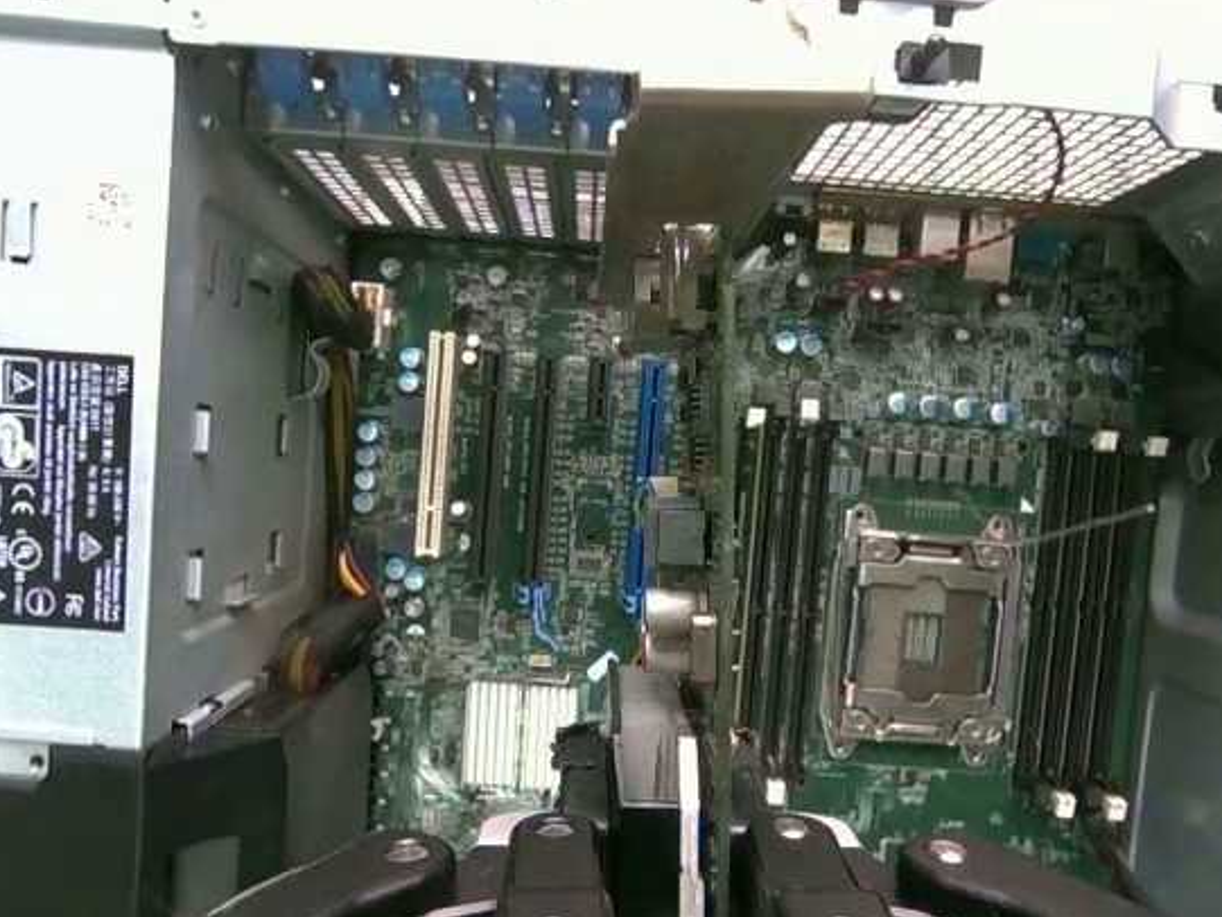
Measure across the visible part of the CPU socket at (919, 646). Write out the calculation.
Actual span ≈ 8.3 cm
Endpoints: (913, 743), (928, 535)
Span in pixels = sqrt((928 - 913)^2 + (743 - 535)^2) = 209 px
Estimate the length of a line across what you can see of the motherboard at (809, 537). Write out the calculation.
Actual span ≈ 31.7 cm
Endpoints: (356, 515), (1146, 554)
Span in pixels = sqrt((1146 - 356)^2 + (554 - 515)^2) = 791 px
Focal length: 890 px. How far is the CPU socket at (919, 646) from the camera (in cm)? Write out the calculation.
Depth = focal length * actual span / span in pixels = 890 * 8.3 / 209 = 35.3 cm
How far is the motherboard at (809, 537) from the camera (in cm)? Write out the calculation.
Depth = focal length * actual span / span in pixels = 890 * 31.7 / 791 = 35.7 cm
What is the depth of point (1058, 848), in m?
0.362
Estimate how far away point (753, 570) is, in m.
0.351
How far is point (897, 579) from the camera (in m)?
0.351
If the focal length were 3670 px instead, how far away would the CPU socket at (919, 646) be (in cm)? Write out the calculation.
Depth = focal length * actual span / span in pixels = 3670 * 8.3 / 209 = 145.7 cm
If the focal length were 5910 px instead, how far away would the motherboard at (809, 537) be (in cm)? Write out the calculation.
Depth = focal length * actual span / span in pixels = 5910 * 31.7 / 791 = 236.8 cm
